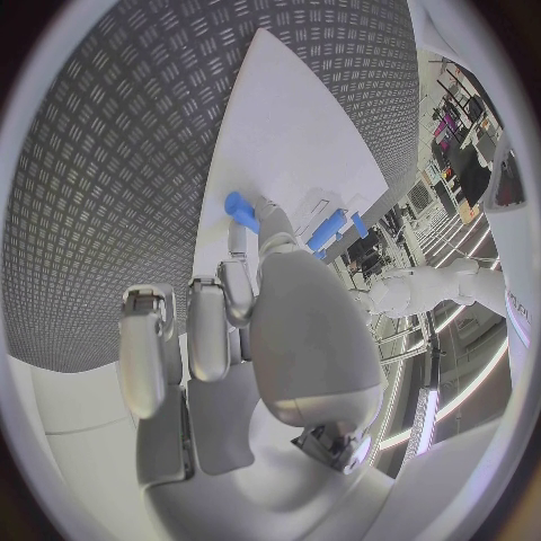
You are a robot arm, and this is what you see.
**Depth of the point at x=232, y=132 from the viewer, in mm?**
About 69 millimeters.

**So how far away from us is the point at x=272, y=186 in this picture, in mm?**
About 118 millimeters.

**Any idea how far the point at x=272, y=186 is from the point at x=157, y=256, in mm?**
About 111 millimeters.

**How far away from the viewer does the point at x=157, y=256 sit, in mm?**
About 115 millimeters.

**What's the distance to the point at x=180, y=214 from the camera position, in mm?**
About 98 millimeters.

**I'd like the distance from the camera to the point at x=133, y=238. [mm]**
About 86 millimeters.

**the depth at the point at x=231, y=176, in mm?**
About 92 millimeters.

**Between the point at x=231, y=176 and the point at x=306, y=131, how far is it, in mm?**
About 58 millimeters.

